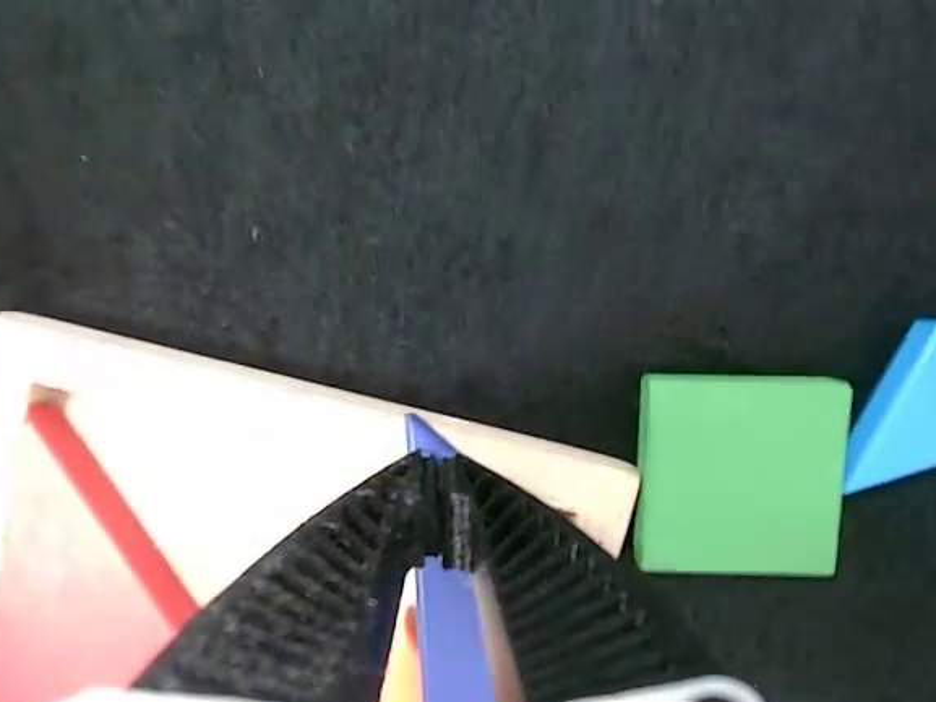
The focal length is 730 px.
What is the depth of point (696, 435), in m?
0.13
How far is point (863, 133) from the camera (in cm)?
13.3
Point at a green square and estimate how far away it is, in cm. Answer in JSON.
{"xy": [742, 453], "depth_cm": 13.2}
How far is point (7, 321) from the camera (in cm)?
13.3
